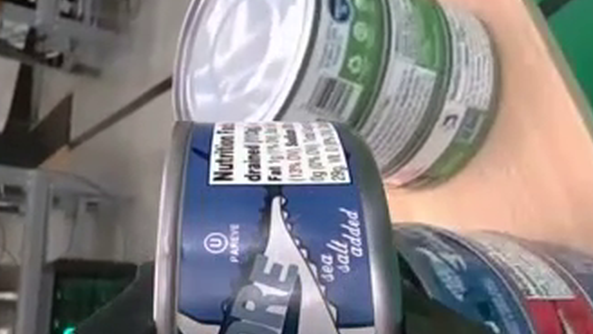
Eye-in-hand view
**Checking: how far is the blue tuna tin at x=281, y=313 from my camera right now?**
The blue tuna tin at x=281, y=313 lies at roughly 7.7 cm from the camera.

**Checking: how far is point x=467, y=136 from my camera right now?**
Point x=467, y=136 lies at roughly 22.8 cm from the camera.

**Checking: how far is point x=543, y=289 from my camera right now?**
Point x=543, y=289 lies at roughly 15.2 cm from the camera.

